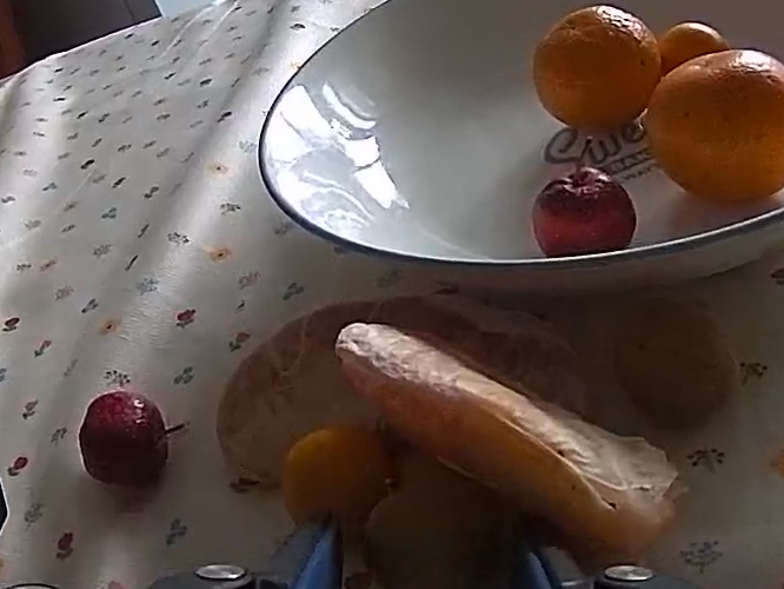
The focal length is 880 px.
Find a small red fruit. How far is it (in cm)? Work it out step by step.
Position in the image: (579, 214)
Edges: (532, 215), (633, 206)
Size in pixels = √((633 − 532)² + (215 − 206)²) = 101 px
True size ≈ 2.5 cm
Depth = focal length × true size ÷ size in pixels = 880 × 2.5 ÷ 101 = 21.8 cm
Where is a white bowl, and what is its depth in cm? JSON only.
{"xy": [410, 140], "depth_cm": 28.4}
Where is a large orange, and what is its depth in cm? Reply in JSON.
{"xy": [730, 124], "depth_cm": 19.9}
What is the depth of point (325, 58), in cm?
29.3
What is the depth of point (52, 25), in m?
1.07
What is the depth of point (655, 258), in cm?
16.8
